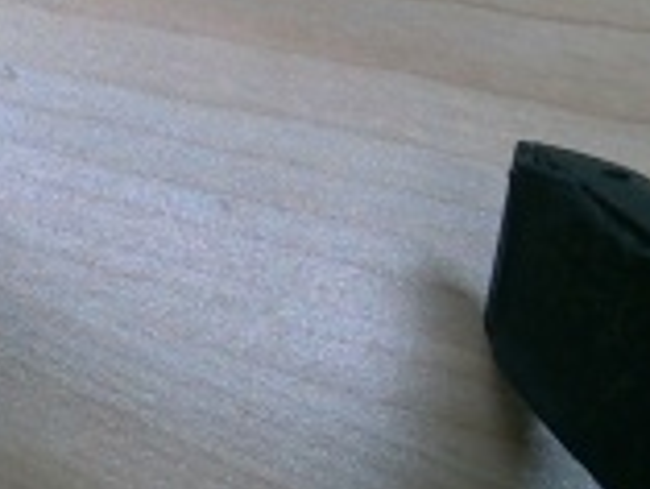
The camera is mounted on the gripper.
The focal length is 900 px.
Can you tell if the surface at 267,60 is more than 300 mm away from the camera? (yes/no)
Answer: no
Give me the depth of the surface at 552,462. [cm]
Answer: 10.7
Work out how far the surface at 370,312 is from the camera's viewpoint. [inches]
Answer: 4.3
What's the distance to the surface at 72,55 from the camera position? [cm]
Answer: 11.5
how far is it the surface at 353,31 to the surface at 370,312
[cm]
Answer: 4.1
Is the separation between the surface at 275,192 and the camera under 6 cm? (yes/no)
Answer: no
